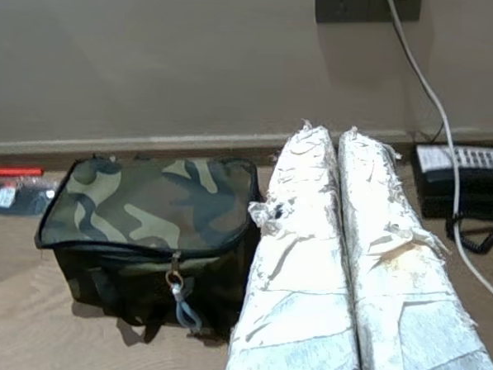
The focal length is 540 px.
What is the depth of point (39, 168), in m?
1.119
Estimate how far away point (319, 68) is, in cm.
95.8
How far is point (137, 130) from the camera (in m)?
1.063
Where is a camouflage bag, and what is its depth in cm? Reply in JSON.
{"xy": [149, 230], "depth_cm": 77.1}
